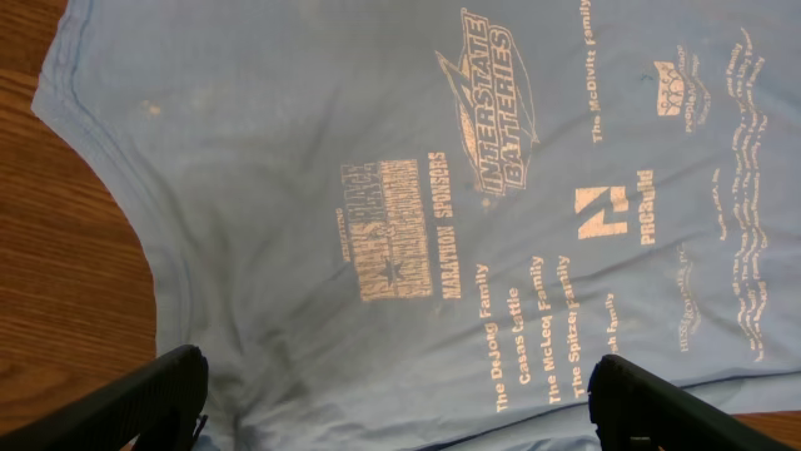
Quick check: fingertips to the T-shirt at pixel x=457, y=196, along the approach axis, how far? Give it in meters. 0.180 metres.
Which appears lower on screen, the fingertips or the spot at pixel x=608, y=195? The fingertips.
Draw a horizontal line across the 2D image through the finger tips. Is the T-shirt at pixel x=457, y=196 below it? No.
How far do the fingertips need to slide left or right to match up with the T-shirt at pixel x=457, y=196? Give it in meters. Right 0.036 metres.
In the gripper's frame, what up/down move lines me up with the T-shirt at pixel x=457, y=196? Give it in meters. Down 0.028 metres.
